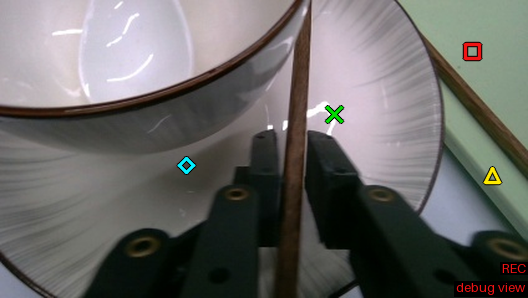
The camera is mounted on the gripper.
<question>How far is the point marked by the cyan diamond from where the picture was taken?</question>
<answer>12 cm.</answer>
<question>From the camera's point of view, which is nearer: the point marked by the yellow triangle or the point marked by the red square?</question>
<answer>The point marked by the yellow triangle.</answer>
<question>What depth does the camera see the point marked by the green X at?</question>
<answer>13 cm.</answer>
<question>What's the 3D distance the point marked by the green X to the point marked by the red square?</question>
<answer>10 cm.</answer>
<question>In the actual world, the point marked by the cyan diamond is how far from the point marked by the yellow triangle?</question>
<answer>15 cm.</answer>
